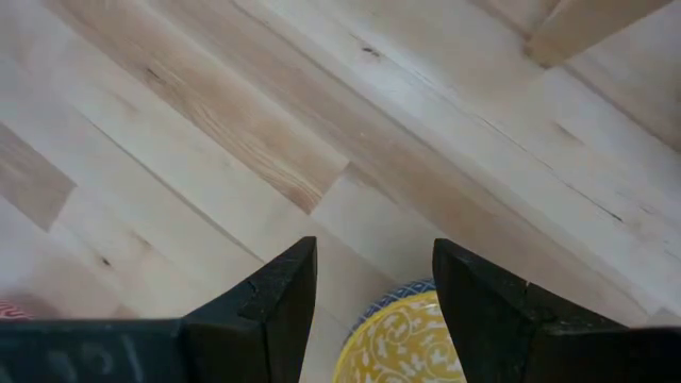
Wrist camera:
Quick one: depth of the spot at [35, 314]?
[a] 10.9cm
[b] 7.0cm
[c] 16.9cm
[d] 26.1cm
[d]
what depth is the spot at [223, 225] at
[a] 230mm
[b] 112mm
[a]
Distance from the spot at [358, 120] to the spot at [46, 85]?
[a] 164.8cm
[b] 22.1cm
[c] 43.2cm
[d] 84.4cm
[b]
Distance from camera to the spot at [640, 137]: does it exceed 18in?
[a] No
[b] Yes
[a]
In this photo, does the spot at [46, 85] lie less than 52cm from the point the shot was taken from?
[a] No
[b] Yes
[b]
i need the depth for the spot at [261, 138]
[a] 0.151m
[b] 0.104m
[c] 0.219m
[c]
